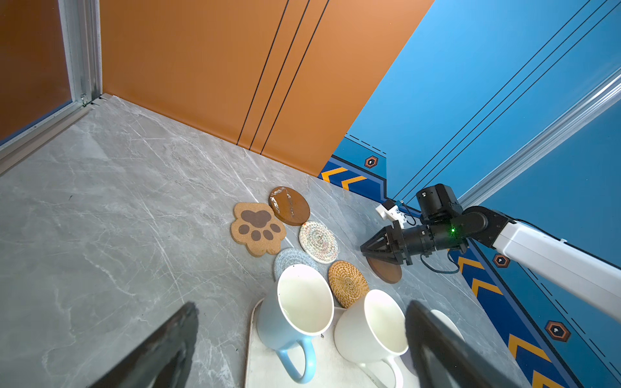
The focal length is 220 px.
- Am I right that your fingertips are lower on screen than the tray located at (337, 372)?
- no
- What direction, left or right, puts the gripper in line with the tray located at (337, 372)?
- right
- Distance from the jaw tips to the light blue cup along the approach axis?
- about 16.4 cm
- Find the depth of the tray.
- about 33.9 cm
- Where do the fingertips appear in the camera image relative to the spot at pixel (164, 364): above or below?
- above
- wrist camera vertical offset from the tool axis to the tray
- 30.1 cm down
